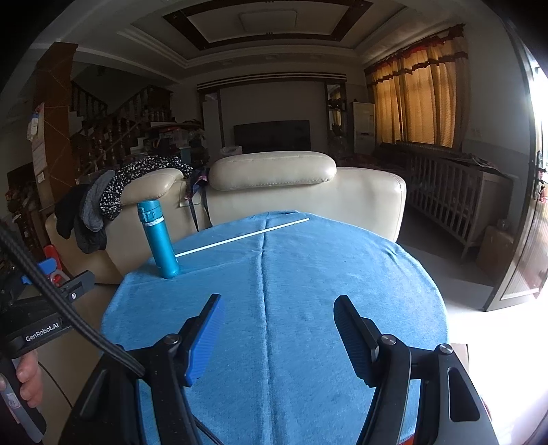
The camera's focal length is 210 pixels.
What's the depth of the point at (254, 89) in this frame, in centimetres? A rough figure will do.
It's roughly 379 centimetres from the lens.
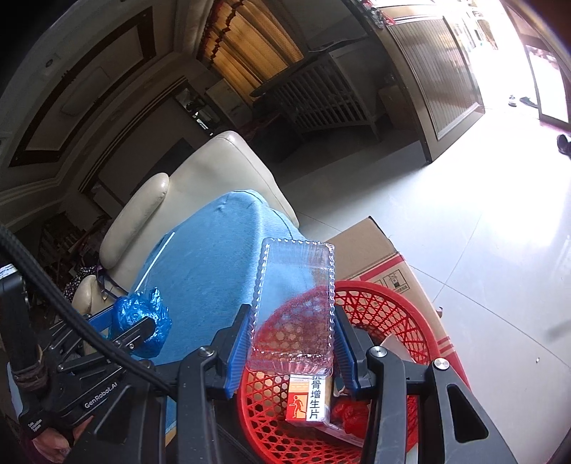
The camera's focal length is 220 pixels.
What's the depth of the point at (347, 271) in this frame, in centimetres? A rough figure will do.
It's roughly 44 centimetres from the lens.
